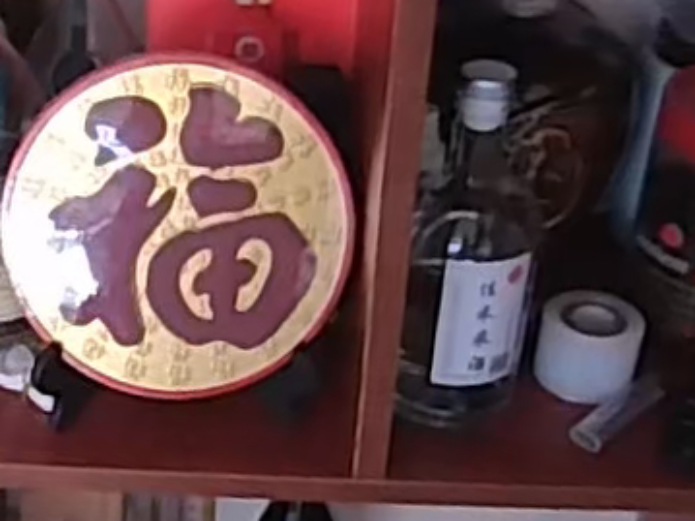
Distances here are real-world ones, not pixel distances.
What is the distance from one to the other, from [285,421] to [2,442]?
0.530 ft

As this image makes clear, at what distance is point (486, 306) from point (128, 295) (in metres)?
0.193

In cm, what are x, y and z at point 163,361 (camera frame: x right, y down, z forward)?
(-10.1, 5.5, 66.4)

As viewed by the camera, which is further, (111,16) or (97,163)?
(111,16)

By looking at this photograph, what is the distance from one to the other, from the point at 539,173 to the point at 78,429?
1.007 ft

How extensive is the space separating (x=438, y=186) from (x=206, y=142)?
15.0 cm

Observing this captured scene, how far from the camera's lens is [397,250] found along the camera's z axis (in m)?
0.589

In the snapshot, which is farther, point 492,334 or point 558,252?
point 558,252

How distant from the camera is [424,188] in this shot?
699mm

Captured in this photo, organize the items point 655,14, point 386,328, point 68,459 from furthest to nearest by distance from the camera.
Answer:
point 655,14 → point 68,459 → point 386,328

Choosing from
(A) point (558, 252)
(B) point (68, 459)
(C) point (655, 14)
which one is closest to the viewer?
(B) point (68, 459)

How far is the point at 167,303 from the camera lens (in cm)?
65.6

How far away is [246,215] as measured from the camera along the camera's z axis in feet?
2.127

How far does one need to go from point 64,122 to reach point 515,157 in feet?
0.883

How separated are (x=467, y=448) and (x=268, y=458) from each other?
11.6cm

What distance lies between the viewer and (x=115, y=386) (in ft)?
2.186

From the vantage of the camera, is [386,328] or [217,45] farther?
[217,45]

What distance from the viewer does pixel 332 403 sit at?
67.9cm

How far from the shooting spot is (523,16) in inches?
29.68

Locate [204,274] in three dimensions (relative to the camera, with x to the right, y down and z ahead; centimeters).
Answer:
(-7.7, 0.7, 65.4)

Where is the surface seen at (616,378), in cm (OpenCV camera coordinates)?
(15.6, 6.9, 73.7)

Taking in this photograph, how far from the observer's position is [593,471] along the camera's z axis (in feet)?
2.290

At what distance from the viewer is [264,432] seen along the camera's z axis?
687 mm
